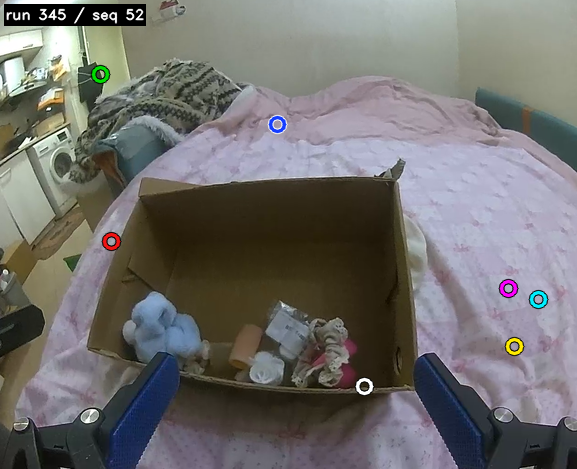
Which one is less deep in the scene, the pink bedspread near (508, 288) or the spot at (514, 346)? the spot at (514, 346)
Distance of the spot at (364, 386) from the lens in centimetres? 23.4 cm
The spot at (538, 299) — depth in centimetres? 26.2 cm
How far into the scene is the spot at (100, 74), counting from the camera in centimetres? 229.9 cm
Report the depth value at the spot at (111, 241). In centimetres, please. 43.7 cm
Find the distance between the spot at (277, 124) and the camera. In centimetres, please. 109.6 cm
